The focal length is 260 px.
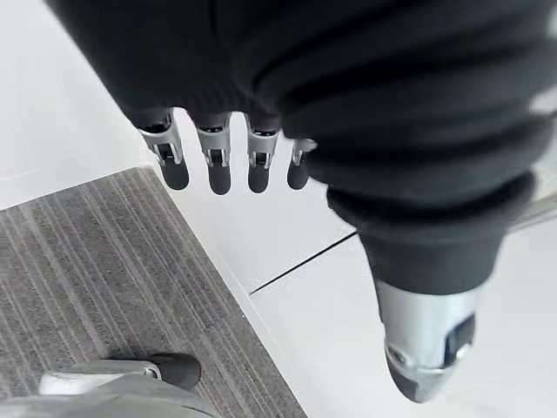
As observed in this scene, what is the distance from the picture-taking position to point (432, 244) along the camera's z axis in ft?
0.172

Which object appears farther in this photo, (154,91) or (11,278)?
(11,278)

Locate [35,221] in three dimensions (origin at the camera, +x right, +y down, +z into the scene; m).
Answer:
(-0.493, 0.013, 0.516)

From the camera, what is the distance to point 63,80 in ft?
1.326

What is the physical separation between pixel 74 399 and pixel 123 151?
0.556 metres

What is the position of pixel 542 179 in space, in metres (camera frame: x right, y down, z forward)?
(0.113, -0.016, 0.116)

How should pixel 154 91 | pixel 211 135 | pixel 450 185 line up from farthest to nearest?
pixel 211 135 → pixel 154 91 → pixel 450 185

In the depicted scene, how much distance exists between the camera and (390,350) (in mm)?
79

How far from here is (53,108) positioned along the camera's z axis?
1.424 ft

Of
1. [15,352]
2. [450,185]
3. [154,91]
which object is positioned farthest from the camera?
[15,352]

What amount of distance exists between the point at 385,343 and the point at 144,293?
571 mm

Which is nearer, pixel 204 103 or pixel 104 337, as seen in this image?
pixel 204 103

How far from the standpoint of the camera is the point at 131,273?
544 mm

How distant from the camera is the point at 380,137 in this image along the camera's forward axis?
49 millimetres

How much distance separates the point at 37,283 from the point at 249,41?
64.5 cm

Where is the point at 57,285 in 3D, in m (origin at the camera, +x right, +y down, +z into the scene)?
(-0.430, 0.131, 0.494)

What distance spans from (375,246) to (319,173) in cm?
2.2

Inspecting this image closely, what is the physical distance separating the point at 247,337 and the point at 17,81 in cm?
58.2

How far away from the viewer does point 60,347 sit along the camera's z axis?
464 millimetres

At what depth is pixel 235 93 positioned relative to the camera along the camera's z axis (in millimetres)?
71

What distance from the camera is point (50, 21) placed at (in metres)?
0.325

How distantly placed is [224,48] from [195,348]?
595 millimetres
